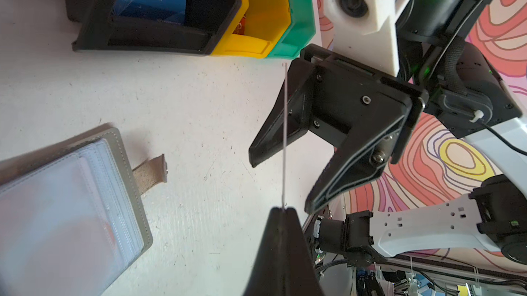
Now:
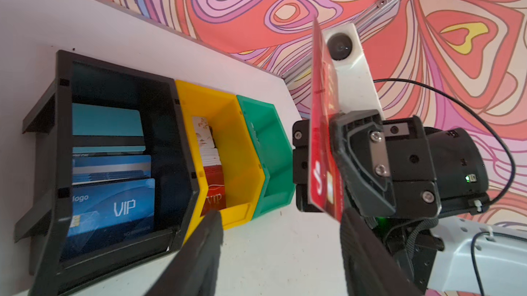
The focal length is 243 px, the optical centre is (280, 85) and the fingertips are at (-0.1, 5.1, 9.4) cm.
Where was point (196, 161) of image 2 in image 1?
out of view
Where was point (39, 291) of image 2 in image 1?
[94, 31]
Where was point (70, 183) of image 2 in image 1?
out of view
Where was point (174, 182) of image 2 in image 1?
out of view
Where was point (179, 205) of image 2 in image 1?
[212, 14]
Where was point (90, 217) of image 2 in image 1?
out of view
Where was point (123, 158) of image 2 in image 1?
out of view
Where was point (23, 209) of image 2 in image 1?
out of view
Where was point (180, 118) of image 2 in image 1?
out of view
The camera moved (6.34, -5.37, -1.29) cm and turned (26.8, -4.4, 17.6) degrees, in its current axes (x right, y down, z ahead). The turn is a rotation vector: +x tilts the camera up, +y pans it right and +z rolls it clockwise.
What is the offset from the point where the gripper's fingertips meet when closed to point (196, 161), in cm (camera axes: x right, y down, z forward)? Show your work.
Match in image 1: out of view, so can't triangulate
Depth by eye ≈ 27.7 cm
Right of the camera ≈ -9.7 cm
Down from the camera ≈ 8.1 cm
From the fingertips = (right, down, depth) - fingertips = (-9.7, 8.1, 27.7) - (-0.1, 5.1, 9.4) = (-9.6, 3.0, 18.3) cm
Would closing now pinch that exact spot? no
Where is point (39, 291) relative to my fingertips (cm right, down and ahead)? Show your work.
Match in image 1: (94, 31)
Lens distortion: small, but non-square pixels can throw off triangulation
Depth by eye ≈ 16.5 cm
Right of the camera ≈ -16.4 cm
Down from the camera ≈ 13.1 cm
From the fingertips = (right, down, depth) - fingertips = (-16.4, 13.1, 16.5) - (-0.1, 5.1, 9.4) = (-16.3, 8.0, 7.1) cm
Would closing now pinch that exact spot? no
